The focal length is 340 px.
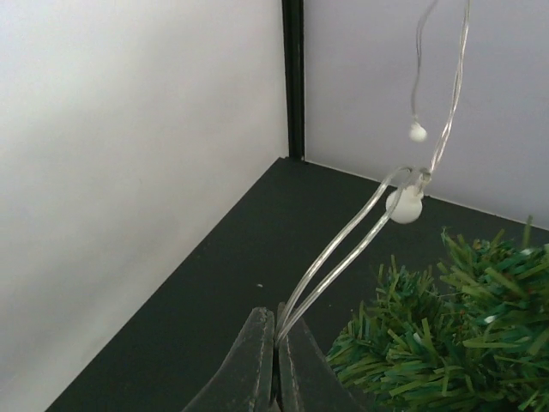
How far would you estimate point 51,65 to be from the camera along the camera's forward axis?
0.995 ft

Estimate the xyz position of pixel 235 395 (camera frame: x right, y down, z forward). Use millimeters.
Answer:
(-6, 29, 52)

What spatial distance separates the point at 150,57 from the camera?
39.2 cm

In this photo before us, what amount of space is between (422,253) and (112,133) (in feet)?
1.60

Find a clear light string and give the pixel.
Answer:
(343,258)

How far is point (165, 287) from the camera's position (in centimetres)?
53.6

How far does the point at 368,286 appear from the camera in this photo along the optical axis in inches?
20.23

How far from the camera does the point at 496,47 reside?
49.3 cm

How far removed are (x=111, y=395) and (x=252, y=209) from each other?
366 mm

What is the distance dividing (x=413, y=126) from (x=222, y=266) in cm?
42.9

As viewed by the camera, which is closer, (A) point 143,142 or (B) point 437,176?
(A) point 143,142

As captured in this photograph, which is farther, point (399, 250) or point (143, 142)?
point (399, 250)

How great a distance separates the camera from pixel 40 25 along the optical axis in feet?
0.94

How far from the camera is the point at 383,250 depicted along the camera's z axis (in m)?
0.56

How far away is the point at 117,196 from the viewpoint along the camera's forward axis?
414mm

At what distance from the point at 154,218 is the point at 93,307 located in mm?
140

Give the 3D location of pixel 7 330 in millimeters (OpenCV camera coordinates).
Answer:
(-279, 126, 345)

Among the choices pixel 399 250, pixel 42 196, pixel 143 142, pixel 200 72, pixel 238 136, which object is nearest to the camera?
pixel 42 196
